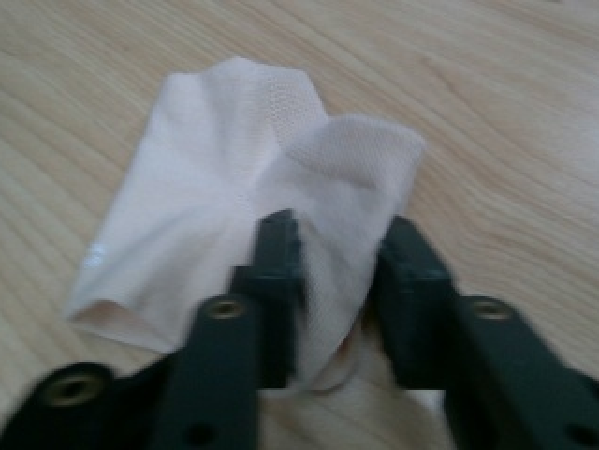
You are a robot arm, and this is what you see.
Prompt: Work out how far pixel [584, 72] is from the camera's viewpoint.
Response: 13.8 centimeters

Prompt: Quick one: depth of the crumpled sock at [223, 216]?
Response: 9.7 centimeters

Prompt: At what distance from the camera does pixel [100, 426] appear?
Response: 5.1 centimeters

Prompt: For the log: distance between pixel [66, 75] and the crumpled sock at [223, 216]?
Response: 10.7 centimeters

Prompt: Can you tell how much farther the camera is from pixel [569, 77] than from pixel [562, 351]?
Response: 3.8 centimeters

